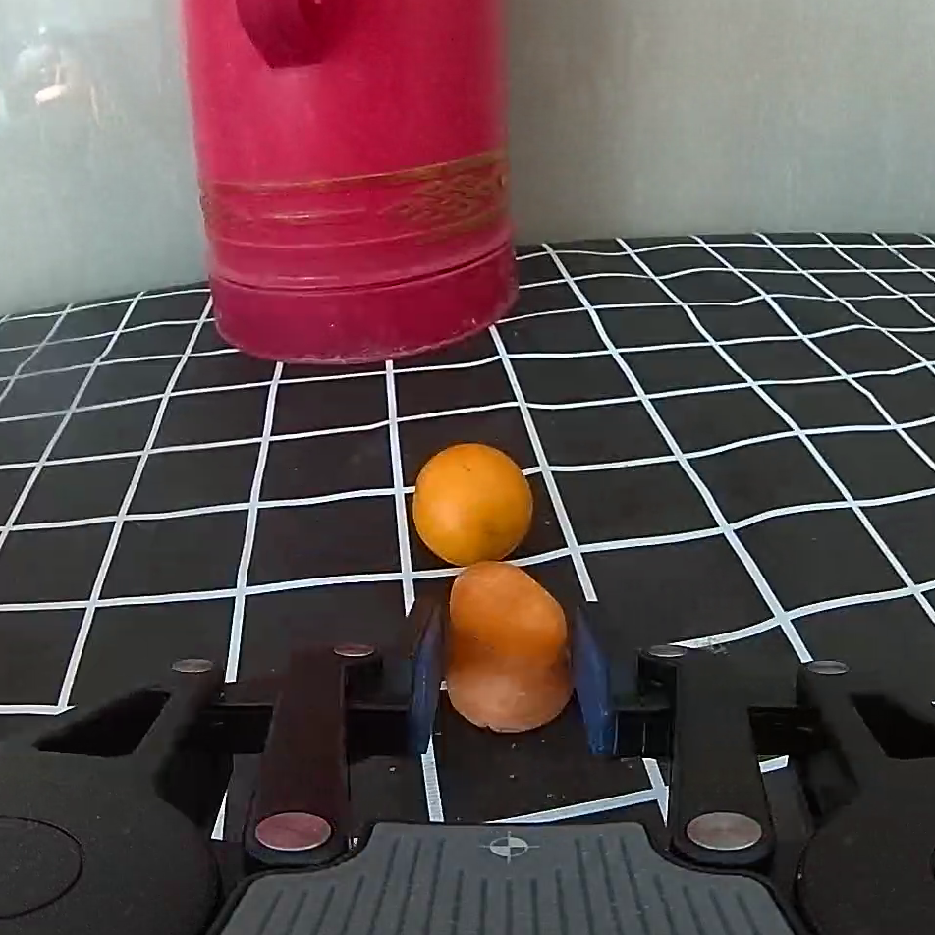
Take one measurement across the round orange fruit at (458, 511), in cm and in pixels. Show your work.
Real span ≈ 3.1 cm
Endpoints: (416, 533), (525, 478)
Span in the image = √((525 − 416)² + (533 − 478)²) = 122 px
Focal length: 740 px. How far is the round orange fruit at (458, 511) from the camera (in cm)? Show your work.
Depth = focal length × real span / span in the image = 740 × 3.1 / 122 = 18.8 cm
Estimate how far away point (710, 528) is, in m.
0.20
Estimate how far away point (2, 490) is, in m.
0.22
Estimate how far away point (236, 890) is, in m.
0.05
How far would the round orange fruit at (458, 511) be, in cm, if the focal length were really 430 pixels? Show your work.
Depth = focal length × real span / span in the image = 430 × 3.1 / 122 = 10.9 cm
